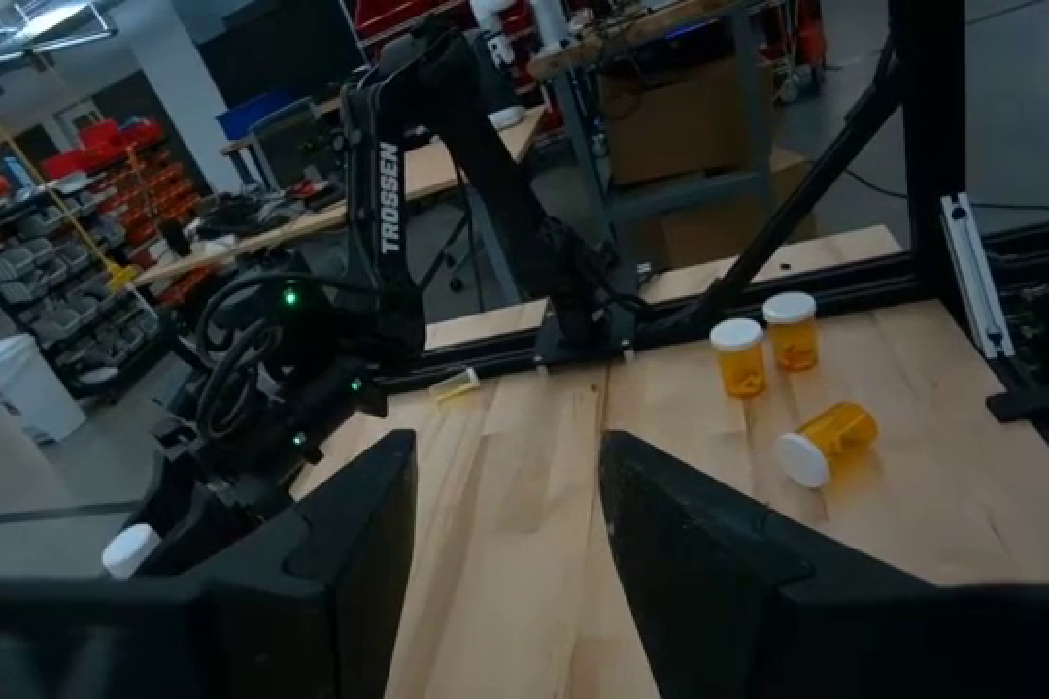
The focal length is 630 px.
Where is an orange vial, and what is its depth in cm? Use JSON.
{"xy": [812, 449], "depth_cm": 49.0}
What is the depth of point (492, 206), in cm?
65.4
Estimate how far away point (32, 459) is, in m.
3.492
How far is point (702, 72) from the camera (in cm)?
216.0
